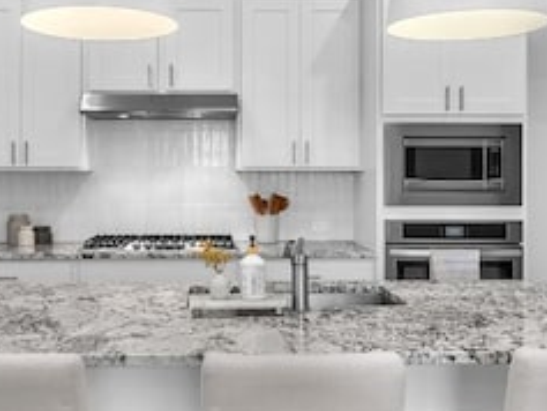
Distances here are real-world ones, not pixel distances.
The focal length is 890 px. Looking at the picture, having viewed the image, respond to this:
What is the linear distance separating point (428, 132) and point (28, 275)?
2183 mm

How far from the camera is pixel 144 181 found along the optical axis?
5170 millimetres

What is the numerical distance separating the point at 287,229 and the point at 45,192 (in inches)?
56.0

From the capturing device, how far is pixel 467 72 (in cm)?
464

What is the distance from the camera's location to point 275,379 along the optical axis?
1.96 metres

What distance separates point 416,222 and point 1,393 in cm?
309

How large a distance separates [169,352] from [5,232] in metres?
3.26

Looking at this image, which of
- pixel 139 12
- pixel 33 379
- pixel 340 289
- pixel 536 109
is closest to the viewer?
pixel 33 379

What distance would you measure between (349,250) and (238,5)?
4.78 feet

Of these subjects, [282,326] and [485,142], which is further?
[485,142]

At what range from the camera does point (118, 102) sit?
4637 mm

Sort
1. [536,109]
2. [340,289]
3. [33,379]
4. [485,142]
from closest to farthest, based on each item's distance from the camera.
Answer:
[33,379], [340,289], [485,142], [536,109]

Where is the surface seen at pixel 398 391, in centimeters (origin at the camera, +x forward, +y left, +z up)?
(201, -27, -40)

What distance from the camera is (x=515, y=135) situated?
469 centimetres

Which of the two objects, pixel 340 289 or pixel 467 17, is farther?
pixel 340 289

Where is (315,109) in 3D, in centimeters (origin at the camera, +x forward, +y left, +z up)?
(492, -23, 53)

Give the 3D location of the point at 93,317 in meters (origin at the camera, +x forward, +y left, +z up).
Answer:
(2.58, 0.52, -0.32)

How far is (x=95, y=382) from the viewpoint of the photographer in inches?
98.3

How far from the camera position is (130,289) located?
3.13 m

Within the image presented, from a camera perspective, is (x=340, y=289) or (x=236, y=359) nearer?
(x=236, y=359)

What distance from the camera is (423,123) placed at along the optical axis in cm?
461

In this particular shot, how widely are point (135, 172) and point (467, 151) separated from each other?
1.88m

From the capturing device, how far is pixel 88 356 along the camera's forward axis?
81.8 inches
